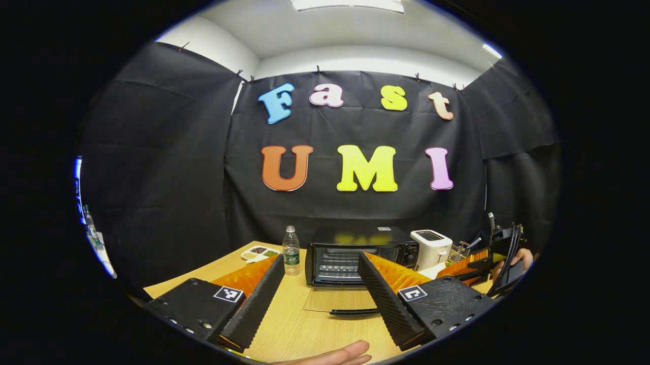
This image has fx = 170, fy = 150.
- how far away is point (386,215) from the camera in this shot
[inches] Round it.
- Its depth is about 33 in.
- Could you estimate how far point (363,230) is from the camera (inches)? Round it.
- I'd say 21 in.
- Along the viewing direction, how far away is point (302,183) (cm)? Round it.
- 92 cm.
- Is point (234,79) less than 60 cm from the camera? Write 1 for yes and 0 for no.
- 0
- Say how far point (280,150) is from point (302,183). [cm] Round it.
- approx 28 cm
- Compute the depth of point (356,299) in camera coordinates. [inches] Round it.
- 14 in, roughly.
